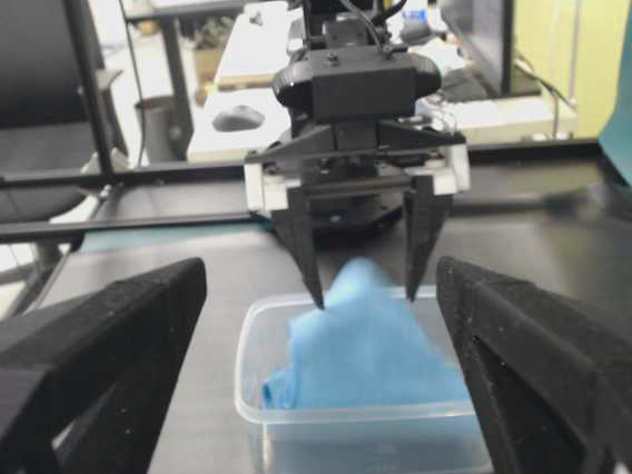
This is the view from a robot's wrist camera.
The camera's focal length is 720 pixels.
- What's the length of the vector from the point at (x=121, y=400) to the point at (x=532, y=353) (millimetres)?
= 70
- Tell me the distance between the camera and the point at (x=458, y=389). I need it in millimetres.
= 482
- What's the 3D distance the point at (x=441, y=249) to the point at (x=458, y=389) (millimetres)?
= 277
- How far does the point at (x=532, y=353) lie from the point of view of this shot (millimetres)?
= 102
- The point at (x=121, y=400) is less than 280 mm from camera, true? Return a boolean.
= True
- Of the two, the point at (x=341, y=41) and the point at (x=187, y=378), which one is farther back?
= point at (x=187, y=378)
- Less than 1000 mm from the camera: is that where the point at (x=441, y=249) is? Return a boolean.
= True
